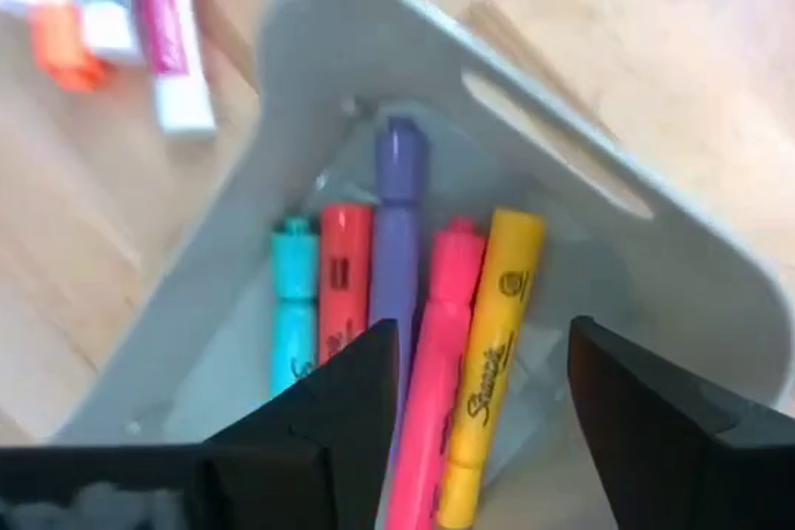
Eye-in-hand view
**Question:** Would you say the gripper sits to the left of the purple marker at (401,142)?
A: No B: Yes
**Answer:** A

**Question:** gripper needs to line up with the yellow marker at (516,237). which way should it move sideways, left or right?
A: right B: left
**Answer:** A

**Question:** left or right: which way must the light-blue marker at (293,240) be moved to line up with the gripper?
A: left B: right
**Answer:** B

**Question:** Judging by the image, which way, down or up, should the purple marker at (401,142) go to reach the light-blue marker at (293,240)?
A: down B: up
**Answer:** A

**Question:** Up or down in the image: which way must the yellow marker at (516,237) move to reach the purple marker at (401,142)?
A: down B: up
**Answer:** B

